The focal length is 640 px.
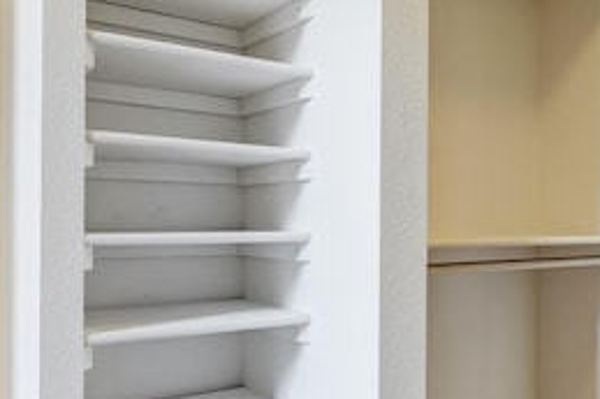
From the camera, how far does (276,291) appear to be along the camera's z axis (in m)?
1.53

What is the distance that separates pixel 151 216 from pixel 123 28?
0.44m

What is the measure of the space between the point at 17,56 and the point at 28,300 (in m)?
0.48

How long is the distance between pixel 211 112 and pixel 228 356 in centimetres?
63

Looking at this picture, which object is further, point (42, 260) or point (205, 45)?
point (205, 45)

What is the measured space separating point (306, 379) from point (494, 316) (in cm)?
102

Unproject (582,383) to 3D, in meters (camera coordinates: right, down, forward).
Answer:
(0.99, 0.65, 2.18)

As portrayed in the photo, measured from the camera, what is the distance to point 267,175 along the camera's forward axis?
1563 millimetres

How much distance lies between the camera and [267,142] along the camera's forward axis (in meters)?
1.60

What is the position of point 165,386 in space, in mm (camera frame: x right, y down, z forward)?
(-327, 459, 1538)

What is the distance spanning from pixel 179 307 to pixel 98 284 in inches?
7.6

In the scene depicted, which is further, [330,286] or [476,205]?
[476,205]

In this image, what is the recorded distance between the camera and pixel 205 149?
1.26 meters

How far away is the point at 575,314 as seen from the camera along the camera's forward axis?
2221mm

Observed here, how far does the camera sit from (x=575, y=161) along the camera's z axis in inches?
87.5

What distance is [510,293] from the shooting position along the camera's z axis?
88.1 inches

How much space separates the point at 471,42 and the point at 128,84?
1.21m

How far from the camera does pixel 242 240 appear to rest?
4.29 feet

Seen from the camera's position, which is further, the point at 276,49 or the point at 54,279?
the point at 276,49

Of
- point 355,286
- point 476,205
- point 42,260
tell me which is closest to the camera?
point 42,260

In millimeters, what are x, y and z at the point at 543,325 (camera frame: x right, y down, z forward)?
(899, 470, 2309)

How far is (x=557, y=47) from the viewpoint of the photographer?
2288mm

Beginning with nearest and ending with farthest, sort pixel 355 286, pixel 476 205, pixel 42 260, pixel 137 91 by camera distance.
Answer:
pixel 42 260
pixel 355 286
pixel 137 91
pixel 476 205
